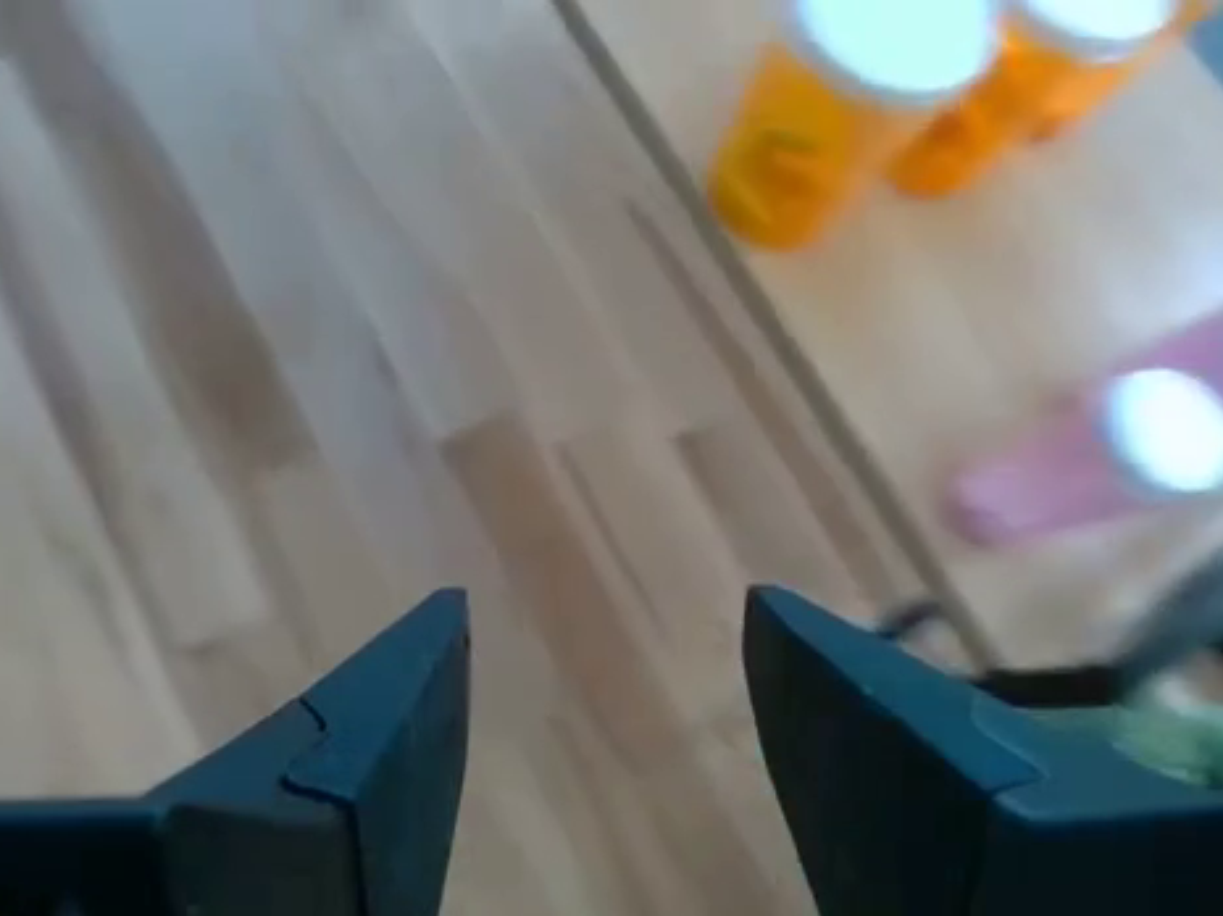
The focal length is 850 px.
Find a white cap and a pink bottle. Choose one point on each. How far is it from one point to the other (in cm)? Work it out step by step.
White cap: at (906, 51), depth ≈ 17.8 cm
Pink bottle: at (1140, 446), depth ≈ 18.9 cm
Difference in the image plane ≈ 10.1 cm
Depth difference = 18.9 - 17.8 = 1.1 cm
Straight-line distance = √(difference in the image plane² + depth difference²) = √(10.1² + 1.1²) = 10.2 cm
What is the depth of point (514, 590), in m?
0.348
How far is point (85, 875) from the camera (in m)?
0.035
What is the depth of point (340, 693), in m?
0.075
